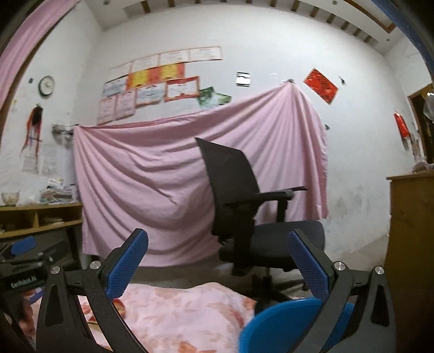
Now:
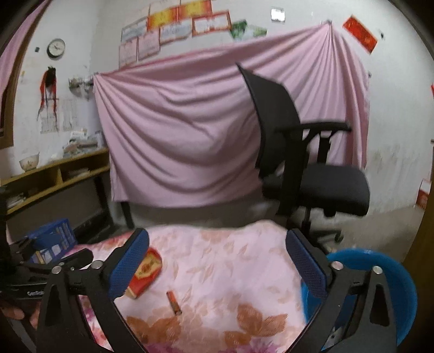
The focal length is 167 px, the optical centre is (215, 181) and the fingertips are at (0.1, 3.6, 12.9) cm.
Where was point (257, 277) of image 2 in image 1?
[195, 324]
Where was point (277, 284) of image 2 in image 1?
[211, 329]
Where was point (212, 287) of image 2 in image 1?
[162, 330]
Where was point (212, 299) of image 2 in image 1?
[161, 338]
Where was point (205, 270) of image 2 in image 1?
[157, 318]
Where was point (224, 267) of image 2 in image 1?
[172, 316]
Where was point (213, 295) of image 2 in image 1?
[162, 335]
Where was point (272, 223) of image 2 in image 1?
[217, 284]
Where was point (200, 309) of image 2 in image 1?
[152, 343]
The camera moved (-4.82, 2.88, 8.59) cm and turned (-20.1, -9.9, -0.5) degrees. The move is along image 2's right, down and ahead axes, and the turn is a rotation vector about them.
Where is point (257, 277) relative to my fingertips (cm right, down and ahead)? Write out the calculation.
Same point in image 1: (195, 324)
Lens distortion: too large to triangulate
Depth by eye ≈ 19.1 cm
Right of the camera ≈ 5.6 cm
Down from the camera ≈ 12.8 cm
Offset = (right, down, depth) − fingertips = (5.6, 12.8, 19.1) − (0.1, 3.6, 12.9) = (5.5, 9.2, 6.2) cm
Between the fingers? no
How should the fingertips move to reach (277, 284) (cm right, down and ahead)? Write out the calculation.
Same point in image 1: (211, 329)
Lens distortion: too large to triangulate
Depth by eye ≈ 17.1 cm
Right of the camera ≈ 7.9 cm
Down from the camera ≈ 13.1 cm
Offset = (right, down, depth) − fingertips = (7.9, 13.1, 17.1) − (0.1, 3.6, 12.9) = (7.8, 9.5, 4.2) cm
Between the fingers? no
